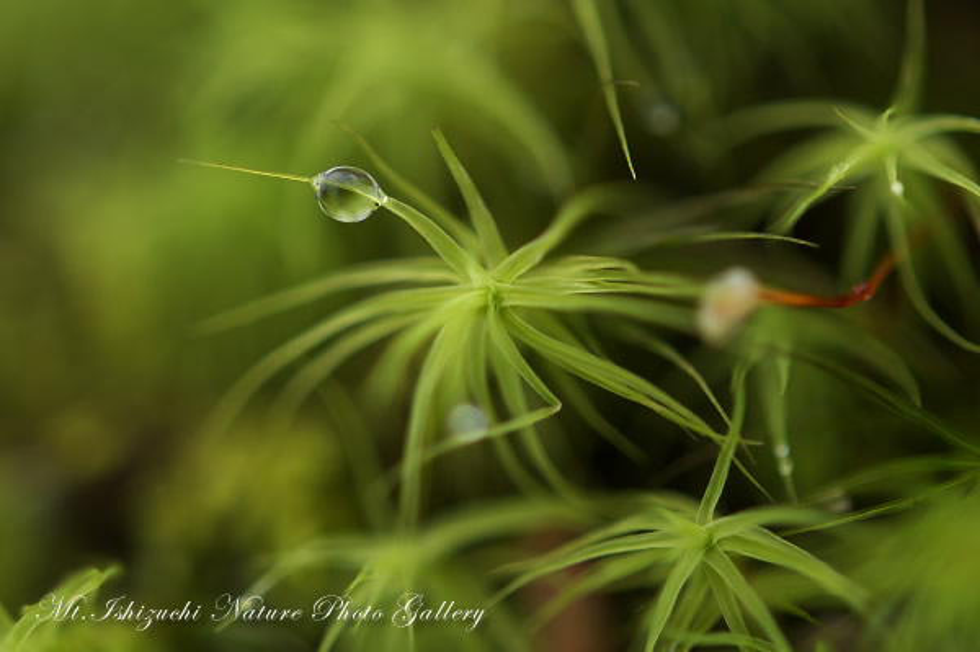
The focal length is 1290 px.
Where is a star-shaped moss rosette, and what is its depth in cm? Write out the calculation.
Position in the image: (469, 324)
Edge pixels: (204, 324), (690, 329)
Size in pixels = √((690 − 204)² + (329 − 324)²) = 486 px
Actual size ≈ 1.7 cm
Depth = focal length × actual size / size in pixels = 1290 × 1.7 / 486 = 4.5 cm
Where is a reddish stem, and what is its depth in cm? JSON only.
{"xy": [840, 298], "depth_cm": 4.6}
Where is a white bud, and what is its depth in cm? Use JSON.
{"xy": [726, 304], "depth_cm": 4.3}
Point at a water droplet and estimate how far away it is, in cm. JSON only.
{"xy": [348, 193], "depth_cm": 4.1}
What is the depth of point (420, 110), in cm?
6.4
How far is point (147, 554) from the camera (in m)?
0.061
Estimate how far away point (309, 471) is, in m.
0.062
